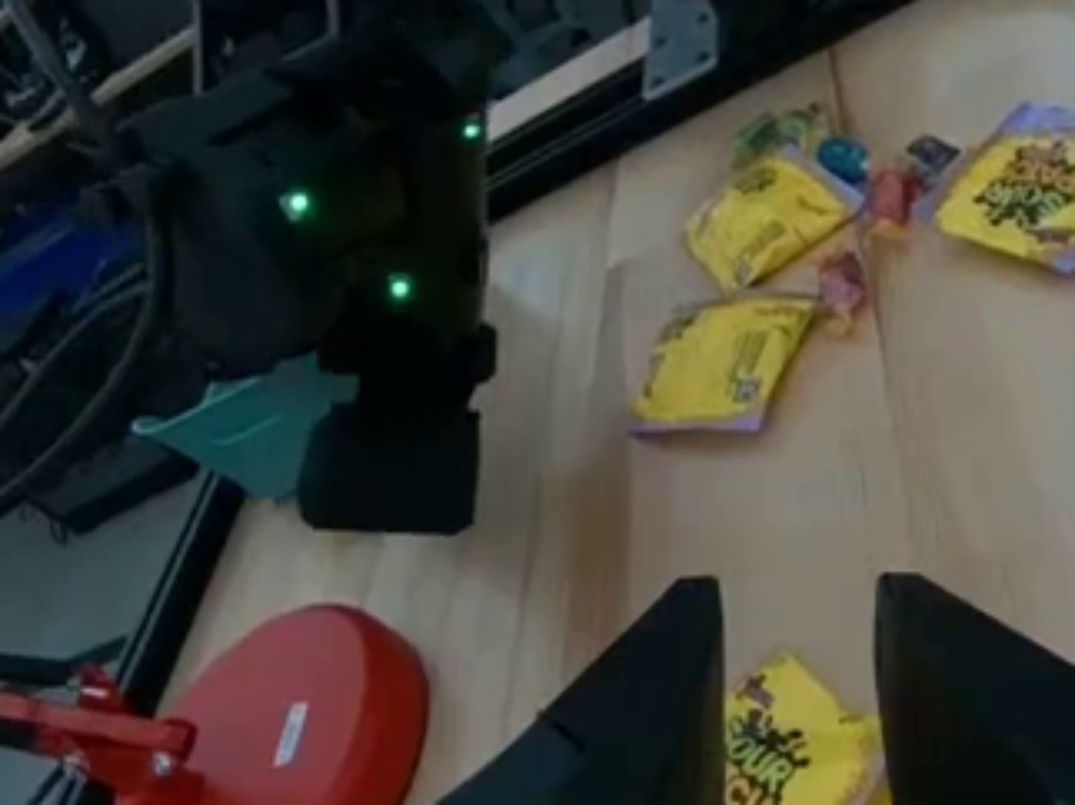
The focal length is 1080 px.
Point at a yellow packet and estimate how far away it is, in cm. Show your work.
Position in the image: (787, 201)
Opposite edges: (700, 259), (826, 173)
Size in the image = √((826 - 700)² + (259 - 173)²) = 153 px
Real size ≈ 7.2 cm
Depth = focal length × real size / size in the image = 1080 × 7.2 / 153 = 50.8 cm
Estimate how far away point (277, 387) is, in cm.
52.9
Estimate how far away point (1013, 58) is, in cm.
50.2
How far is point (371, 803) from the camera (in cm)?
38.6
